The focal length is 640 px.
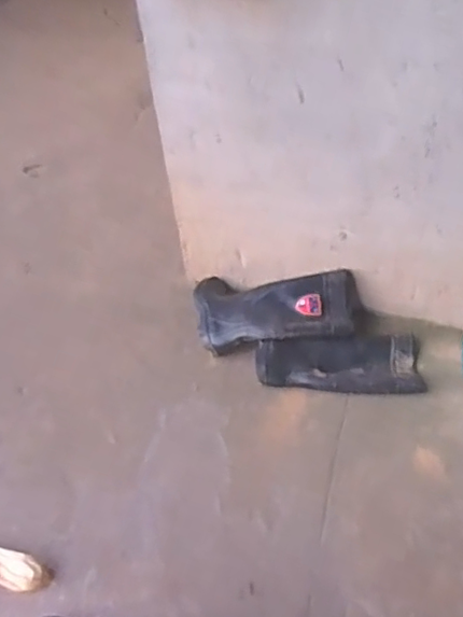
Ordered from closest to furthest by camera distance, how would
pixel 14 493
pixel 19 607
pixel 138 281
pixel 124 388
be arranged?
pixel 19 607 → pixel 14 493 → pixel 124 388 → pixel 138 281

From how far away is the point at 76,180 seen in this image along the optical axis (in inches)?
82.72

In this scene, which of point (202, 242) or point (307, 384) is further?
point (202, 242)

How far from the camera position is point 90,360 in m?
1.545

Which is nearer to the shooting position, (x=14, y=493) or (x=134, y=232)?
(x=14, y=493)

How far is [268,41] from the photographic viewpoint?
3.941 ft

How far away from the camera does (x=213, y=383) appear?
1438mm

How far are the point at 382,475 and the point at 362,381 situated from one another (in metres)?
0.215

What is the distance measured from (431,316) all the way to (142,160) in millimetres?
1124

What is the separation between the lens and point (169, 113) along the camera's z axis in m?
1.336

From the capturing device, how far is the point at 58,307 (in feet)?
5.614

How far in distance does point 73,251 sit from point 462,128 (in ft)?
3.719

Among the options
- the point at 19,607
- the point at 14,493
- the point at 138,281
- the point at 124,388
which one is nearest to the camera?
the point at 19,607

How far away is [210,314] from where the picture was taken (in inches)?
59.52

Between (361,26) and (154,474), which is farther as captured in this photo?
(154,474)

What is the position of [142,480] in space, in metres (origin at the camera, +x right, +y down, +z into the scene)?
(-0.171, 0.335, 1.261)

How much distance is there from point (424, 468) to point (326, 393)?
0.259 m

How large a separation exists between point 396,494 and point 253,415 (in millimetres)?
340

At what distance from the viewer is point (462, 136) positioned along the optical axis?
3.872ft

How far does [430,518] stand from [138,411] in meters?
0.632

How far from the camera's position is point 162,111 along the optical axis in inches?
52.70

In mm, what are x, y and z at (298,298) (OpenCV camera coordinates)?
(155, -22, 1457)

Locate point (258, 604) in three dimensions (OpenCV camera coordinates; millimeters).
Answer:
(47, 496, 1071)
